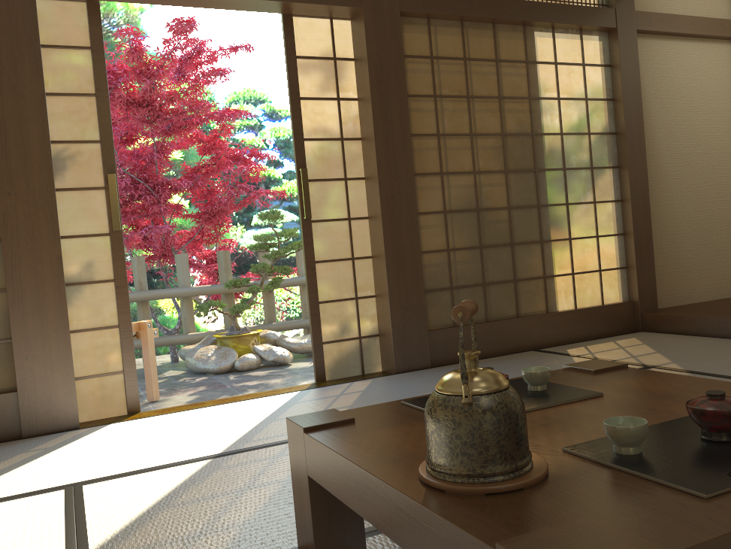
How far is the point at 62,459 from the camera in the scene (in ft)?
9.04

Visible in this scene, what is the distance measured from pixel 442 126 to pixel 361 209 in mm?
774

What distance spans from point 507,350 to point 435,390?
3455mm

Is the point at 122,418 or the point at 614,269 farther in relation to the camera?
the point at 614,269

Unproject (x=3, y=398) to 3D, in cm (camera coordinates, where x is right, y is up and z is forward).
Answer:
(-177, -60, 323)

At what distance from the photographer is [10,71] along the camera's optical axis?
3.23 meters

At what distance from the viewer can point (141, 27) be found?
9633 mm

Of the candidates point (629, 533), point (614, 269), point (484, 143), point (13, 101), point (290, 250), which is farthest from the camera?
point (290, 250)

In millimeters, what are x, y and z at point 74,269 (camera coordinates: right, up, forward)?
(-1540, 26, 3520)

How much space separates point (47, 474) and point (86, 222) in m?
1.46

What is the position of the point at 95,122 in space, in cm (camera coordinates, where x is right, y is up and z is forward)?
(-145, 81, 357)

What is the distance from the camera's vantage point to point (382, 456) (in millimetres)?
1288

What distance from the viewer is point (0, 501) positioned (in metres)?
2.29

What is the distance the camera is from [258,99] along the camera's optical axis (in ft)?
33.6

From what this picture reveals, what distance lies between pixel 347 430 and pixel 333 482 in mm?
152

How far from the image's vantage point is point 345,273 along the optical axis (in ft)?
13.7

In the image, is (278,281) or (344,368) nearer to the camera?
(344,368)

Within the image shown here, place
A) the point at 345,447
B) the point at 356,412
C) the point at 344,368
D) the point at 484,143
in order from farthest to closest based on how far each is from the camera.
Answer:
the point at 484,143, the point at 344,368, the point at 356,412, the point at 345,447

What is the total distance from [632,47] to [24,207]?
4220 millimetres

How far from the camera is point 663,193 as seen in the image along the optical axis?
5.14 m

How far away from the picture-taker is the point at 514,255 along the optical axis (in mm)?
4566

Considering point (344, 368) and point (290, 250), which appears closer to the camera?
point (344, 368)

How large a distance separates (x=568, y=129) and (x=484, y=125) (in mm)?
716
